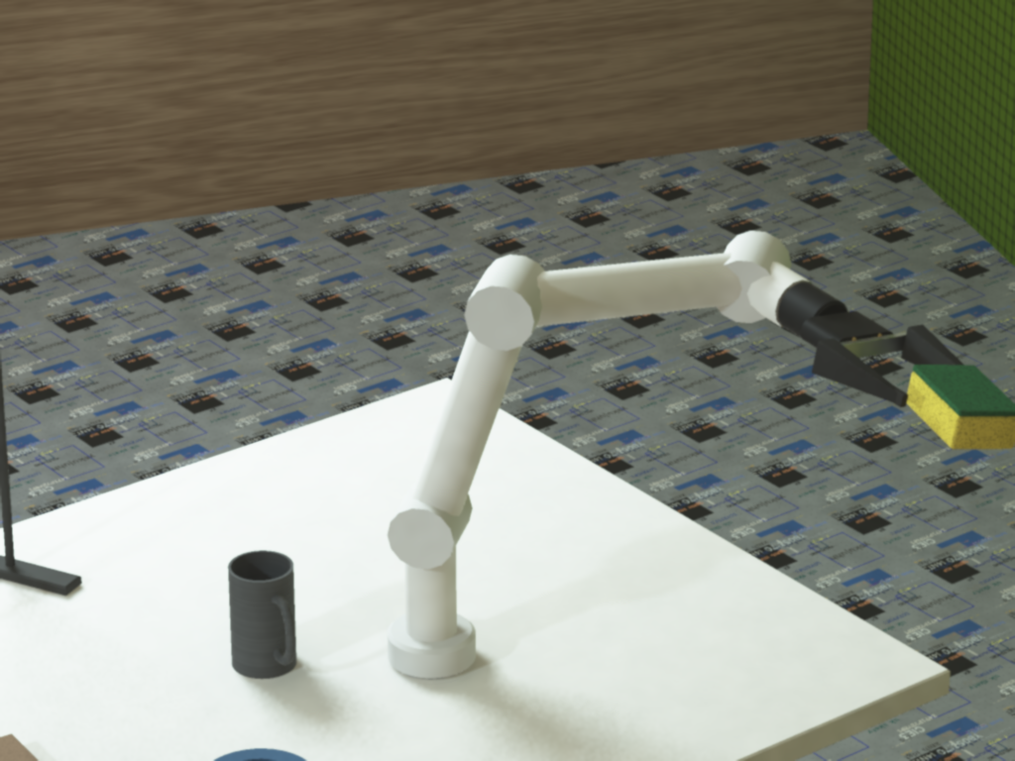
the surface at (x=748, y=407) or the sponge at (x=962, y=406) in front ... The sponge at (x=962, y=406).
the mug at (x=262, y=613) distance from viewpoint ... 3.73 meters.
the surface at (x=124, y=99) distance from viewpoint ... 7.01 meters.
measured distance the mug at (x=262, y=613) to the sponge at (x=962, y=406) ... 0.75 meters.
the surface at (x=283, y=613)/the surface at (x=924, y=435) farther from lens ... The surface at (x=924, y=435).
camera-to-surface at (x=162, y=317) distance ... 6.74 meters.
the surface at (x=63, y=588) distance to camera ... 3.91 meters.
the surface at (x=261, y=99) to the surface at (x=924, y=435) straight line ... 1.54 meters.
